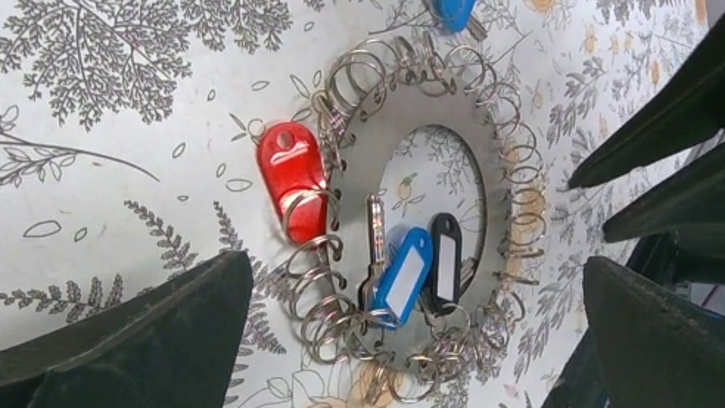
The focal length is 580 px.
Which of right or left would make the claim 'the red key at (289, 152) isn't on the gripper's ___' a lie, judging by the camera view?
left
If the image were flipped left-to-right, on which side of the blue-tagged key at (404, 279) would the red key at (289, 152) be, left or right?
right
